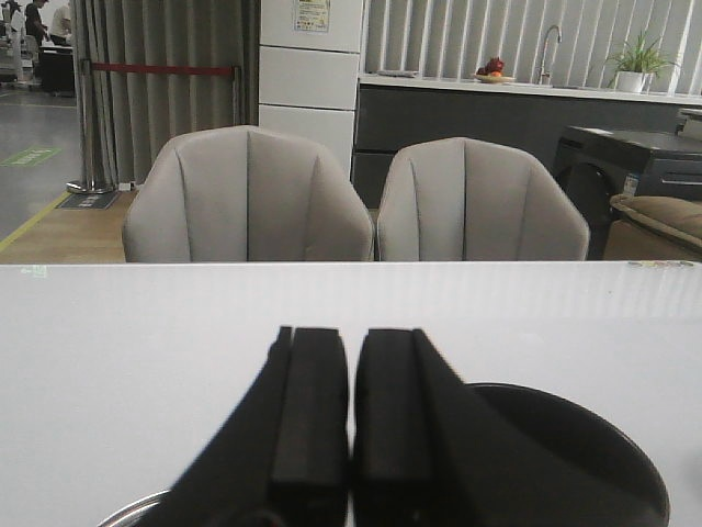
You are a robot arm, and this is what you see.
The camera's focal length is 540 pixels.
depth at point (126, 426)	50.1cm
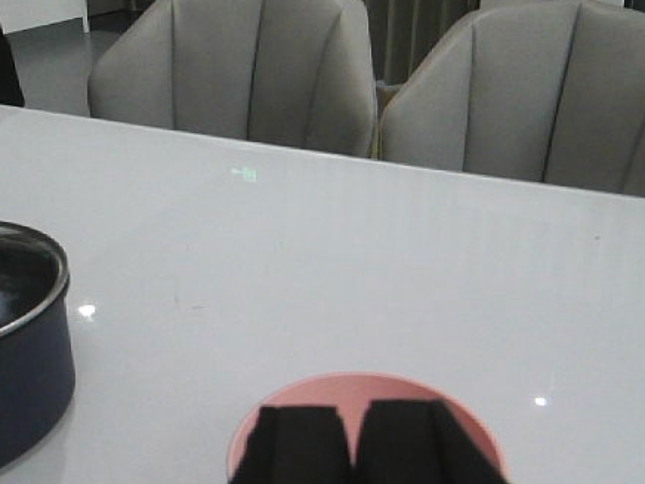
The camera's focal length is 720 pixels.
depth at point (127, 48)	120.3cm
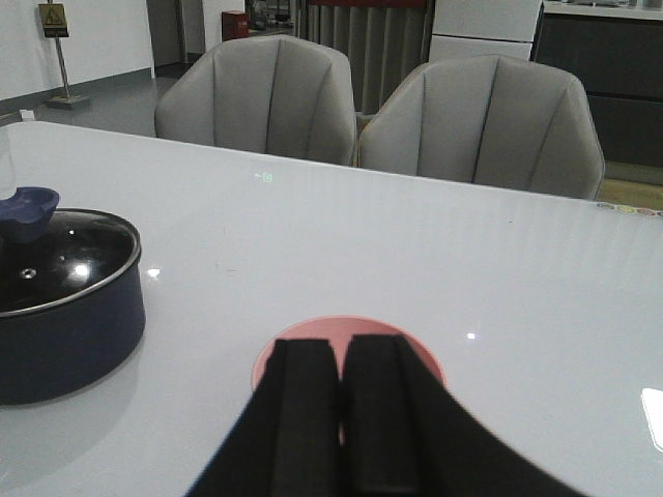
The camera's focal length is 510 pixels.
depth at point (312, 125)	117.3cm
